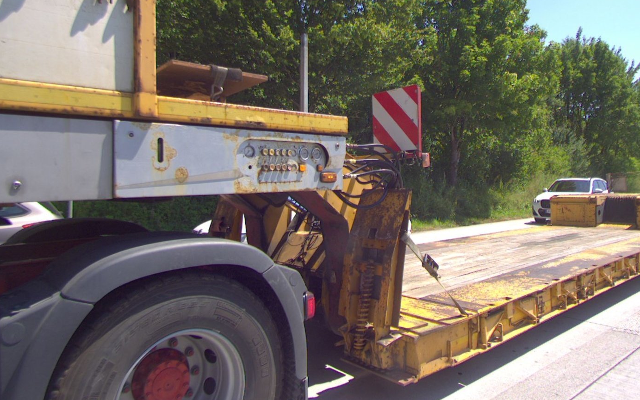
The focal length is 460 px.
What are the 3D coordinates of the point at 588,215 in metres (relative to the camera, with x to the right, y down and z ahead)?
(5.82, 0.32, 9.75)

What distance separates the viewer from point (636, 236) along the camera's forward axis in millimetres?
7269

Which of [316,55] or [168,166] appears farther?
[316,55]

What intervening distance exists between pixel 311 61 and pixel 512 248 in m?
4.49

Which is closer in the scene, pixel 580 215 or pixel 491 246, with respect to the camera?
pixel 491 246

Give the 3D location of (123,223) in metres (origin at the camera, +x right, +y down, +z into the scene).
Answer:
(-1.52, 0.17, 3.64)

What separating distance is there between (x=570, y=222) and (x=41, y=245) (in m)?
10.1

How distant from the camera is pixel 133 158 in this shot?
6.83ft

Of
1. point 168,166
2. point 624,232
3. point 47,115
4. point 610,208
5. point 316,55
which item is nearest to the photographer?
point 168,166

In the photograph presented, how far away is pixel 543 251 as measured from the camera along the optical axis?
596cm

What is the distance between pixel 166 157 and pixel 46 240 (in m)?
1.53

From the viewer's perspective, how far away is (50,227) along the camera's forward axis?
3.33m

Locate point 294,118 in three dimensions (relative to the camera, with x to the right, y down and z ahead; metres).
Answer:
(-0.13, -0.41, 2.36)

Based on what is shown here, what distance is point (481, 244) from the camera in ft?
22.0

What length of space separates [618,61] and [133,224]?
40115mm

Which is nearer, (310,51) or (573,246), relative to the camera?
(310,51)

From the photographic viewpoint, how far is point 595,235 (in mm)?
7591

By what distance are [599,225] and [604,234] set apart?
70.5 inches

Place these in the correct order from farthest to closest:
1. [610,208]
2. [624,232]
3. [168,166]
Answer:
[610,208] → [624,232] → [168,166]

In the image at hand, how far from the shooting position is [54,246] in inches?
125

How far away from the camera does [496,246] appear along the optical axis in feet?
21.1

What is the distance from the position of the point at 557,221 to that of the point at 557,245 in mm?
4154

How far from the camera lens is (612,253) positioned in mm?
5633
